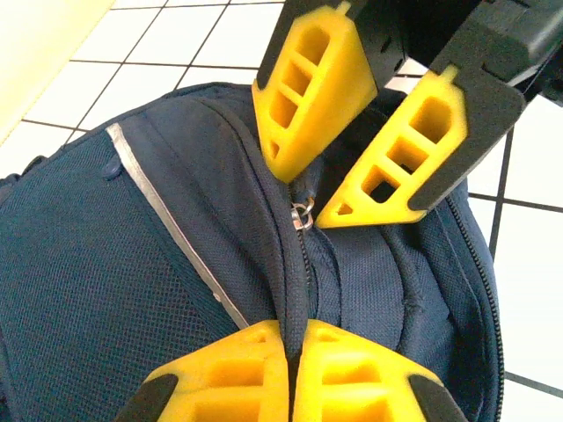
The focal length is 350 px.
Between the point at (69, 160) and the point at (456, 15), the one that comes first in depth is the point at (456, 15).
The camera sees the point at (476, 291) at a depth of 12.0 centimeters.
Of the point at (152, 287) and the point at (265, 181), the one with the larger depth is the point at (152, 287).
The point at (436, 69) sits 9.1 centimeters from the camera.
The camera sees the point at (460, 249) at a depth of 12.1 centimeters.
